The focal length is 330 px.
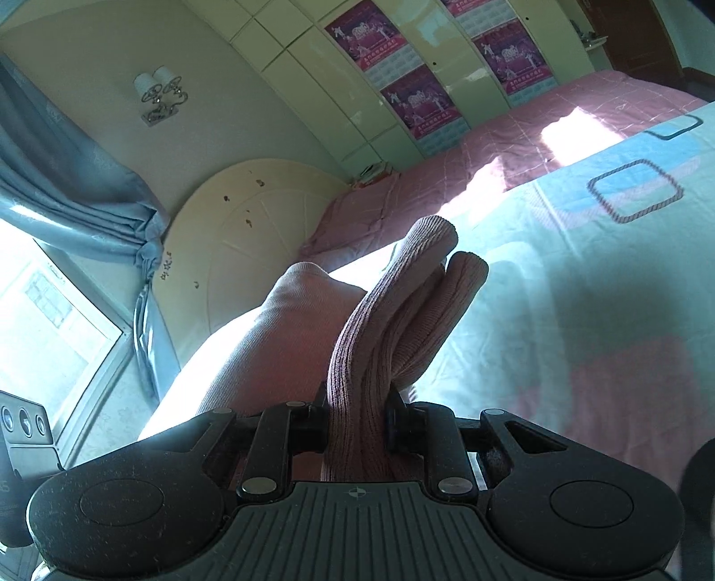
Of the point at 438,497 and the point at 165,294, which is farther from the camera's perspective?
the point at 165,294

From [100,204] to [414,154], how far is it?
6.763 ft

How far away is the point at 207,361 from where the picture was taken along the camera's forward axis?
754mm

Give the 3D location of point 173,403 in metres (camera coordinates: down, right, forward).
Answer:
(0.228, -0.441, 0.688)

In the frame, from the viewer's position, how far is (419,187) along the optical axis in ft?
5.045

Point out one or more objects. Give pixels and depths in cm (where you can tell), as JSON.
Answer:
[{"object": "light blue bedspread", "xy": [582, 267], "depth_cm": 27.0}, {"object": "curtained window", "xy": [53, 276]}, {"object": "cream headboard", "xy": [249, 250], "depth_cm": 143.5}, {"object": "garment", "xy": [401, 313], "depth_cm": 11.9}]

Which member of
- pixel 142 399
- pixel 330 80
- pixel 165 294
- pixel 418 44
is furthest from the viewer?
pixel 330 80

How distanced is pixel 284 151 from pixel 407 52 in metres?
1.078

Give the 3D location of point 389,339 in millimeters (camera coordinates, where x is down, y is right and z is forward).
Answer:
(11, 11, 114)

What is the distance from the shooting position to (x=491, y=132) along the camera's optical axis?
1.320 m

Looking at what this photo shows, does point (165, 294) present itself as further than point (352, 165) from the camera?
No

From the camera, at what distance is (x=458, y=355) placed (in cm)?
30.7

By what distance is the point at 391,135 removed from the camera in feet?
7.190

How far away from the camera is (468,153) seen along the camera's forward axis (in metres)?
1.368

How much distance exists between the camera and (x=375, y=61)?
1.814 m

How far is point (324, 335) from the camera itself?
15.8cm

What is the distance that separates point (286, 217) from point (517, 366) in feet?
5.334

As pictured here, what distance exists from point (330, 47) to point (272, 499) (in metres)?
2.522
